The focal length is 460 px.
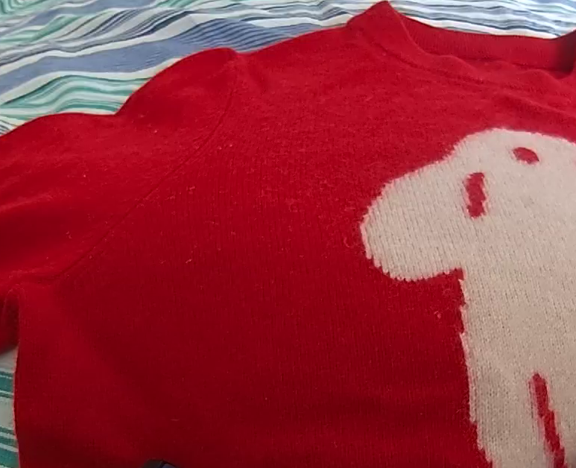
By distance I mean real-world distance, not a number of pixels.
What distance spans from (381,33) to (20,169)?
0.197 m

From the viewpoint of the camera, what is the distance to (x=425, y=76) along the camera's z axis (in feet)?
0.696

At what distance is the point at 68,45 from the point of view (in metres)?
0.336

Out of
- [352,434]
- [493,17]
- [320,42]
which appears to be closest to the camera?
[352,434]

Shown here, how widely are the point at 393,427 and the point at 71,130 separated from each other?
189mm

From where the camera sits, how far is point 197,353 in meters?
0.106

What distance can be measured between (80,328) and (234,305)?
0.044 metres

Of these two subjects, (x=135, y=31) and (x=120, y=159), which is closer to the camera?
(x=120, y=159)

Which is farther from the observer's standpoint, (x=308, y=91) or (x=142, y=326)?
(x=308, y=91)

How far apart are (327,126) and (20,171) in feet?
0.425

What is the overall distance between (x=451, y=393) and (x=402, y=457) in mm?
18

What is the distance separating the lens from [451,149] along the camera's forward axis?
0.159 metres

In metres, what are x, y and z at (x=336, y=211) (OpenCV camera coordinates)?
(0.014, -0.007, 0.134)

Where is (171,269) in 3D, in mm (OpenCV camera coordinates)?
(-32, 9, 122)

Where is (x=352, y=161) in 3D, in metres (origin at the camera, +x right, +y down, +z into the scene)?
(0.021, -0.025, 0.155)

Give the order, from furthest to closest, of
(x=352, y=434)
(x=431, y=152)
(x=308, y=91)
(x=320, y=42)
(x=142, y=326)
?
(x=320, y=42)
(x=308, y=91)
(x=431, y=152)
(x=142, y=326)
(x=352, y=434)

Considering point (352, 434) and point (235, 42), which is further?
point (235, 42)

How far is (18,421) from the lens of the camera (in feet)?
0.327

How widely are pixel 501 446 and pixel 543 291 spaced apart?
0.144 ft

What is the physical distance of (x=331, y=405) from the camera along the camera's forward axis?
9.5cm

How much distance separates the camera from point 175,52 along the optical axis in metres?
0.278

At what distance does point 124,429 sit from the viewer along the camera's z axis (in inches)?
3.88

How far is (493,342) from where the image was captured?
97mm
